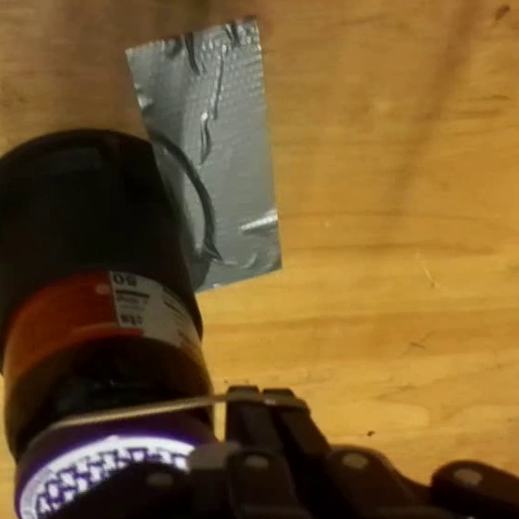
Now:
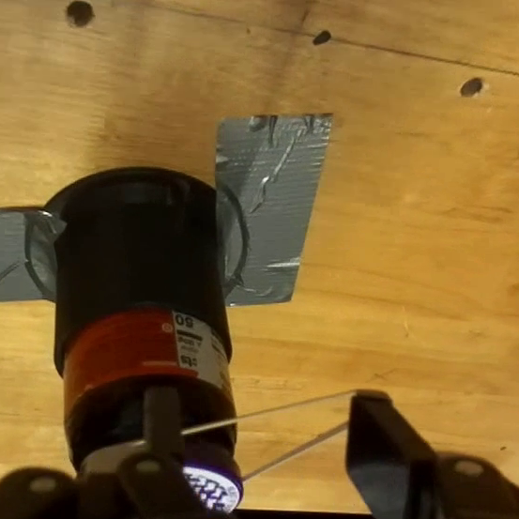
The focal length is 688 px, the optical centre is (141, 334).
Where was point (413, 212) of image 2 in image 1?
[391, 124]
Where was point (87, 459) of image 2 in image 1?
[23, 458]
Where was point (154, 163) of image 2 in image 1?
[72, 124]
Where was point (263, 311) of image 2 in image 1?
[254, 286]
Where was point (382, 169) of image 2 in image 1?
[337, 75]
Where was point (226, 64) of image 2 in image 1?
out of view
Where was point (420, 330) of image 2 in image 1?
[448, 277]
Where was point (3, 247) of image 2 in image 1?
out of view
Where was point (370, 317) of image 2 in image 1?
[382, 272]
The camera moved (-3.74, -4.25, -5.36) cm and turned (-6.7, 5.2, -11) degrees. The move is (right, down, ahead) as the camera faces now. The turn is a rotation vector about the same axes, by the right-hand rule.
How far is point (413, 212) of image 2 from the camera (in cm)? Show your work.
In image 1: (391, 124)
Lens distortion: small
With the camera's turn undone = (391, 124) rotated by (6.7, -5.2, 11) degrees = (374, 88)
Shift in y = 88 - 212 = -124 px
Pixels from centre = 88 - 334 = -246 px
Depth = (focal length · move down - pixels from centre · move ahead) / shift = (688 · (-4.25) - (-246) · (-5.36)) / (-124) = (-2924 - 1318.56) / (-124) = -4242.56 / (-124) = 34.2 cm
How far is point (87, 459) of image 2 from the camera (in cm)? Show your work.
In image 1: (23, 458)
Lens distortion: small
With the camera's turn undone = (23, 458) rotated by (6.7, -5.2, 11) degrees = (-54, 348)
Shift in x = -54 - 87 = -141 px
Pixels from centre = -54 - 141 = -195 px
Depth = (focal length · move right - pixels from centre · move ahead) / shift = (688 · (-3.74) - (-195) · (-5.36)) / (-141) = (-2573.12 - 1045.2) / (-141) = -3618.32 / (-141) = 25.7 cm
